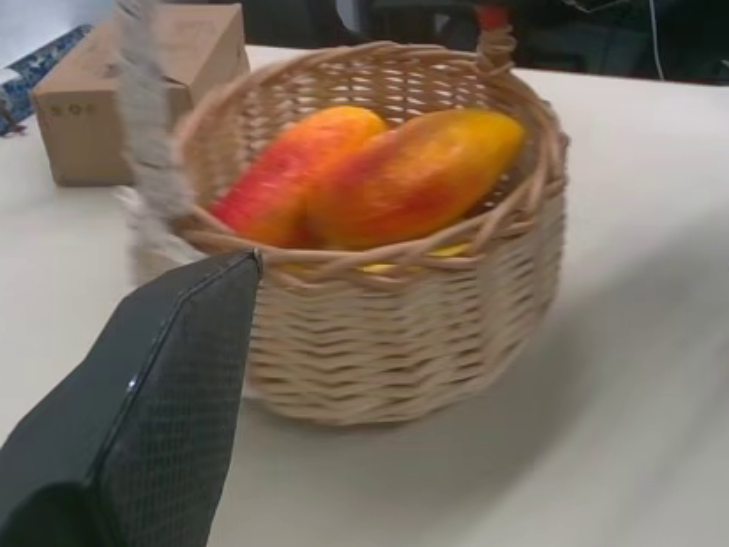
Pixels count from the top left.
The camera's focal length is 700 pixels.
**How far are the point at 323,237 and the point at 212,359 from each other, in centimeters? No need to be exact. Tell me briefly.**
I'd say 26 cm.

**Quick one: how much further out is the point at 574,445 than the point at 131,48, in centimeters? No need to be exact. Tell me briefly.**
11 cm.

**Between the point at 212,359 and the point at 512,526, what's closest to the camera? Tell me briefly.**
I'd say the point at 212,359.

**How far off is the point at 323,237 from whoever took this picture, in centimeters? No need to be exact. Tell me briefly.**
About 34 cm from the camera.

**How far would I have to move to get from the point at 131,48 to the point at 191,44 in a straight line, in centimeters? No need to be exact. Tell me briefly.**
approx 38 cm

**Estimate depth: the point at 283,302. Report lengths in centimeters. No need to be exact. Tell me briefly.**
Depth: 28 cm.

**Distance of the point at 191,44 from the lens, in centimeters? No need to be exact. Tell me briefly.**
59 cm, roughly.

